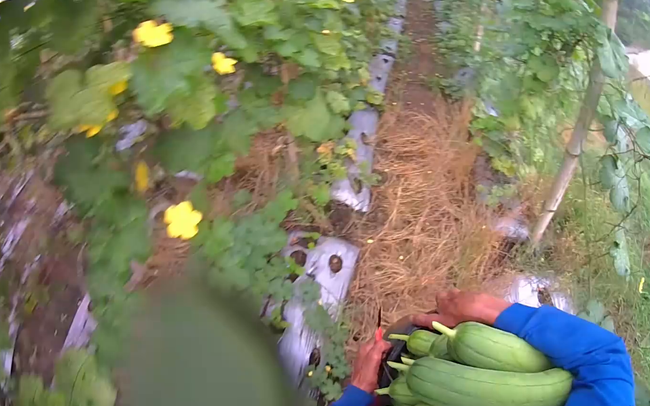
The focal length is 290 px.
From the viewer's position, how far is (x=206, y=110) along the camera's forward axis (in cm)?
52.5

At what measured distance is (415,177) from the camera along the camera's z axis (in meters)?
1.929

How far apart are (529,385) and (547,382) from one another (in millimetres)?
26

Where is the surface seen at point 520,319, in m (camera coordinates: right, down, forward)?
(0.270, 0.164, 0.316)

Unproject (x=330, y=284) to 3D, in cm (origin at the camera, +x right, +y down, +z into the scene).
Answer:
(2.7, 41.1, 144.5)

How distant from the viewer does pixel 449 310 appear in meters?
0.428

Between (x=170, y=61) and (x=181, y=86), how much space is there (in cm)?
4.6

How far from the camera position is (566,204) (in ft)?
4.646

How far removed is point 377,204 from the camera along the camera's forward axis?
6.164 feet

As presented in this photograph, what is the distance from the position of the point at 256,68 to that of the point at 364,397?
1.115 m

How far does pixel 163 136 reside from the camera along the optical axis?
23.42 inches

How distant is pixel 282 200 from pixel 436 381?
111.3cm

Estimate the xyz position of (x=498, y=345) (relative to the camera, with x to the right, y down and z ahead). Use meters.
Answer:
(0.219, 0.184, 0.293)

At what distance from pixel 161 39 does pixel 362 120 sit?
6.845ft

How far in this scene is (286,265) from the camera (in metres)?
1.426

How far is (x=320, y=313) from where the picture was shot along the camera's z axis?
1287 millimetres

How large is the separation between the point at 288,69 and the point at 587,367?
1.327 m

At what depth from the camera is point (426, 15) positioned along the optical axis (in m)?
6.358
